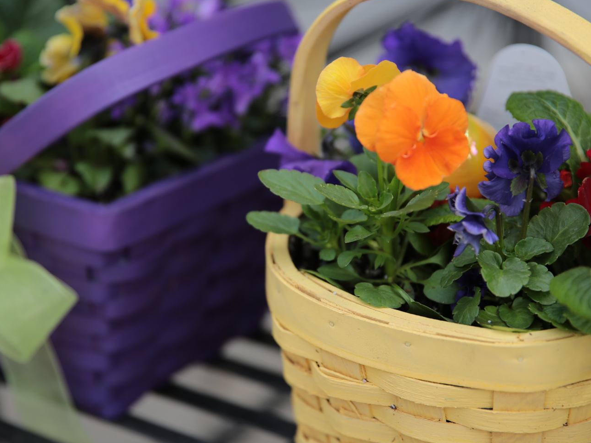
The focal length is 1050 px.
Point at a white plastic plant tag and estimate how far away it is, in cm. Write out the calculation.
Position in the image: (517, 79)
Endpoints: (474, 113), (551, 55)
Span in pixels = sqrt((551 - 474)**2 + (113 - 55)**2) = 96 px
Physical span ~ 4.8 cm
Distance = focal length * physical span / span in pixels = 1050 * 4.8 / 96 = 52.5 cm
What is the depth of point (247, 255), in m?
0.631
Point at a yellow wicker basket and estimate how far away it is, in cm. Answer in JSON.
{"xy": [461, 376], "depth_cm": 41.7}
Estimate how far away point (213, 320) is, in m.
0.632
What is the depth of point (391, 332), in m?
0.420
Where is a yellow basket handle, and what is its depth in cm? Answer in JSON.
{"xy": [548, 27], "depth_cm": 41.2}
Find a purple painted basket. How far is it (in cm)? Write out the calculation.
Position in the image: (142, 236)
Endpoints: (120, 413), (142, 45)
Span in pixels = sqrt((142 - 120)**2 + (413 - 45)**2) = 369 px
Physical span ~ 19.8 cm
Distance = focal length * physical span / span in pixels = 1050 * 19.8 / 369 = 56.3 cm
